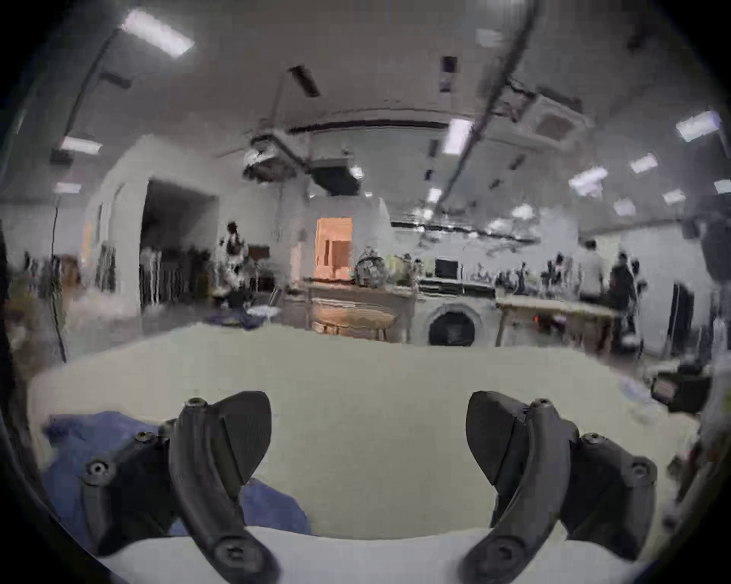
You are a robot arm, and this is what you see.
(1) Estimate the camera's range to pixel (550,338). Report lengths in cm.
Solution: It's about 296.9 centimeters away.
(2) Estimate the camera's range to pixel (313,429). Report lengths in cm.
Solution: It's about 37.5 centimeters away.
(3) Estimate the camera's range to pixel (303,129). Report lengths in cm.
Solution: It's about 347.8 centimeters away.
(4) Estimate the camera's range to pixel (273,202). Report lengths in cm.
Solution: It's about 584.8 centimeters away.
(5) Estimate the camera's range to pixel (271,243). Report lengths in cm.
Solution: It's about 591.4 centimeters away.
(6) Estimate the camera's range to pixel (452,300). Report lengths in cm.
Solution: It's about 139.5 centimeters away.
